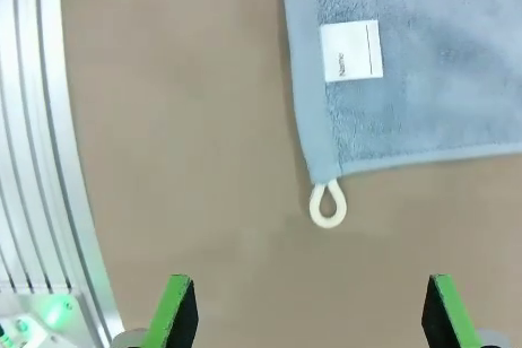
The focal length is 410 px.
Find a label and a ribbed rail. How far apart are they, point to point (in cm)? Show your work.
Label: at (351, 50), depth ≈ 22.1 cm
Ribbed rail: at (0, 129), depth ≈ 35.8 cm
Offset in the image plane ≈ 35.0 cm
Depth offset = 35.8 - 22.1 = 13.7 cm
Straight-line distance = sqrt(offset in the image plane^2 + depth offset^2) = sqrt(35.0^2 + 13.7^2) = 37.6 cm
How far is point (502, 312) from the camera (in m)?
0.28
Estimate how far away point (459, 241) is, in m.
0.26
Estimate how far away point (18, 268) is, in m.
0.41
